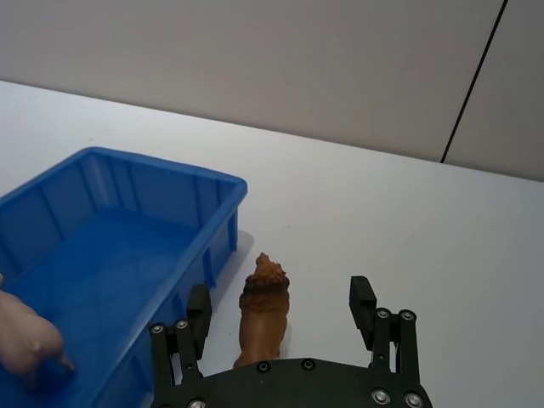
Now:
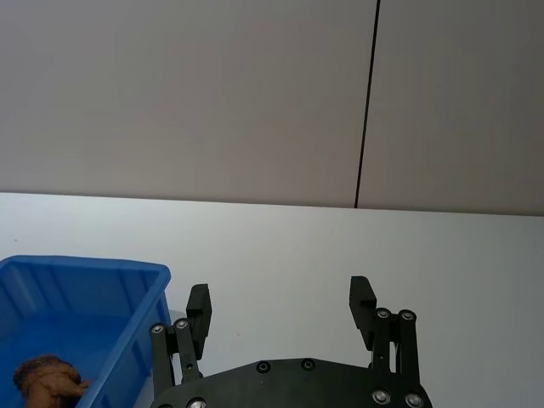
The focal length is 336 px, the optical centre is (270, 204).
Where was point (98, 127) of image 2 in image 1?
[179, 36]
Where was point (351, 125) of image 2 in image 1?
[462, 64]
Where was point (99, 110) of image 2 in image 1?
[183, 17]
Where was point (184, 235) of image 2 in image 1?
[254, 161]
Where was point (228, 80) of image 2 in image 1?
out of view
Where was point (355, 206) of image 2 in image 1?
[442, 160]
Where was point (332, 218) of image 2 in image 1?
[415, 169]
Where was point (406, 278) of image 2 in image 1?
[496, 245]
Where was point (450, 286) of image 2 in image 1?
out of view
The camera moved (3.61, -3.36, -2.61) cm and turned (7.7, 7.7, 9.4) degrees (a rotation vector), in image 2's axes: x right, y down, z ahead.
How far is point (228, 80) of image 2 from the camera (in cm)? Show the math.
Match in image 1: out of view, so can't triangulate
Depth ≈ 48.5 cm
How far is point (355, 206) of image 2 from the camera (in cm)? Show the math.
Match in image 1: (442, 160)
Lens distortion: small
With the camera's turn undone = (442, 160) rotated by (-7.7, -7.7, -9.4) degrees = (382, 184)
Disparity in x = 382 - 355 = 27 px
Pixels from centre = 382 - 270 = 112 px
Depth = (focal length · move right - pixels from centre · move ahead) / disparity = (336 · 3.61 - 112 · (-2.61)) / 27 = (1212.96 - (-292.32)) / 27 = 1505.28 / 27 = 55.8 cm
